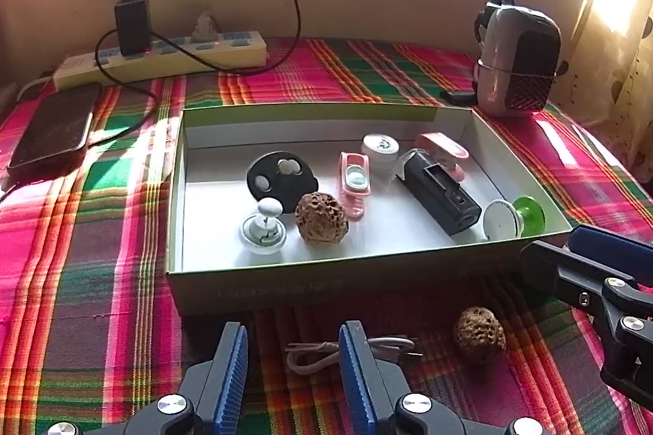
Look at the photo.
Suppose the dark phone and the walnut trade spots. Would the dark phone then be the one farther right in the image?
yes
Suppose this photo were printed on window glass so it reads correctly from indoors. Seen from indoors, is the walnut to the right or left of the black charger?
right
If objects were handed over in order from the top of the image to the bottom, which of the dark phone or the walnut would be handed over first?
the dark phone
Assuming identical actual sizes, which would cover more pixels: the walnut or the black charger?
the walnut
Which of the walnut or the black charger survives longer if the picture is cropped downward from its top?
the walnut
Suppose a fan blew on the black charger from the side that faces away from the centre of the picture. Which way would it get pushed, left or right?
right
